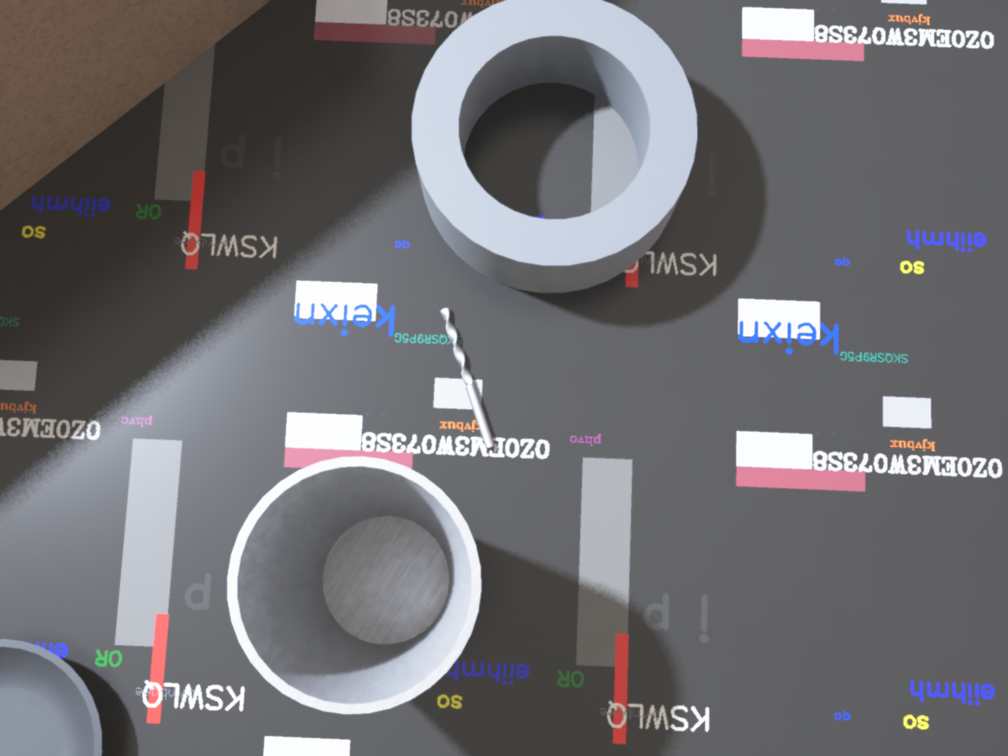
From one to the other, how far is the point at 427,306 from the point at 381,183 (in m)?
0.06

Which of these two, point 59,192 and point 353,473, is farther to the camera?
point 59,192

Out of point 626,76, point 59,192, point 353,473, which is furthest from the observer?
point 59,192

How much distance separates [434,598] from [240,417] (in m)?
0.11

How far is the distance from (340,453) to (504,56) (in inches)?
6.94

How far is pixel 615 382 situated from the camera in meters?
0.52

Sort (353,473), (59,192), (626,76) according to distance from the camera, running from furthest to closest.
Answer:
(59,192) > (626,76) > (353,473)

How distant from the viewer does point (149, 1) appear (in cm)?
47.8

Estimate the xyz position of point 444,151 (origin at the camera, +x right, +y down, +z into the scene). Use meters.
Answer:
(-0.023, -0.089, 0.480)

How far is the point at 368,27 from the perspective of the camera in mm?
539

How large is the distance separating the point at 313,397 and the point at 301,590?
0.09 metres

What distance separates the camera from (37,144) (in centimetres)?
50.5

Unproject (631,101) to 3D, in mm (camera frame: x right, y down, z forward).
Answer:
(53, -115, 506)

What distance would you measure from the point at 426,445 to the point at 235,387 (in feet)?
0.28

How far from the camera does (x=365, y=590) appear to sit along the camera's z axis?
0.50 metres

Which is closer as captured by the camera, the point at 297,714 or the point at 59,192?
the point at 297,714

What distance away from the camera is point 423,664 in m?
0.42

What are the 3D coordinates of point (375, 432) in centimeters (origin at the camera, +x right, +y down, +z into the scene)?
(-5.4, 2.3, 51.2)

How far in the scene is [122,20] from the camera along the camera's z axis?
1.560 ft

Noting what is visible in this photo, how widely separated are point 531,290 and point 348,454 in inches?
4.08

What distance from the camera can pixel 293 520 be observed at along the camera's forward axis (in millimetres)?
434

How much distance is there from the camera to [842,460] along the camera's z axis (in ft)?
1.67
